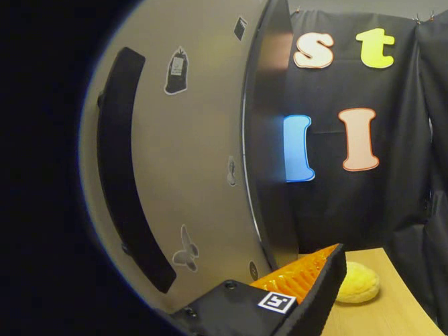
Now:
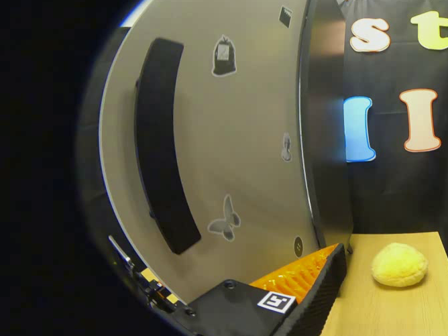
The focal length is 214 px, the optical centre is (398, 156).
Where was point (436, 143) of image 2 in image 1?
[375, 161]
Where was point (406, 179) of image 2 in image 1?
[346, 198]
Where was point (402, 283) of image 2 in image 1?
[359, 299]
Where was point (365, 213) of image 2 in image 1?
[308, 233]
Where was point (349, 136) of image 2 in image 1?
[289, 156]
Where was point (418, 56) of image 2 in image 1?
[358, 74]
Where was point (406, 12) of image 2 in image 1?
[352, 28]
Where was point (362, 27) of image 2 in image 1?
[308, 41]
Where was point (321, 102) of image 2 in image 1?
[264, 120]
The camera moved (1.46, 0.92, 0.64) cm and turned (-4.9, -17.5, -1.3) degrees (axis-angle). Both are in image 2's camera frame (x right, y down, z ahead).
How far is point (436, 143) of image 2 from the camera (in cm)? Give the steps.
Same point in image 1: (375, 161)
Lens distortion: small
Without the rotation = (375, 161) rotated by (4.9, 17.5, 1.3) degrees = (441, 143)
Shift in x = 441 - 436 = 5 px, too small to triangulate
Estimated depth: about 85.1 cm
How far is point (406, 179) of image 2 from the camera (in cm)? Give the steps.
Same point in image 1: (346, 198)
Lens distortion: too large to triangulate
Estimated depth: about 85.5 cm
